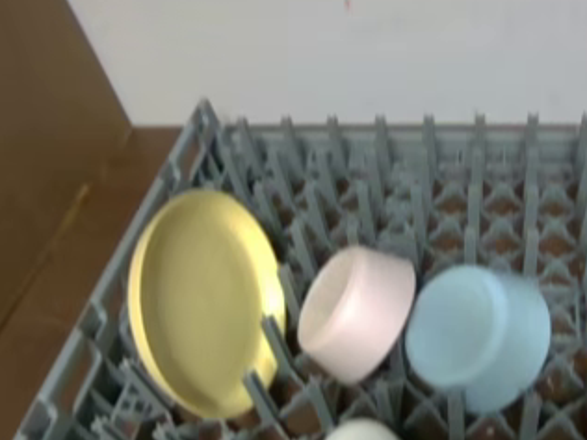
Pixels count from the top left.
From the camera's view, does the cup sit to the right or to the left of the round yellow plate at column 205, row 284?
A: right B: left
A
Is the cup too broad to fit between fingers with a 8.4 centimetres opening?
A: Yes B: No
A
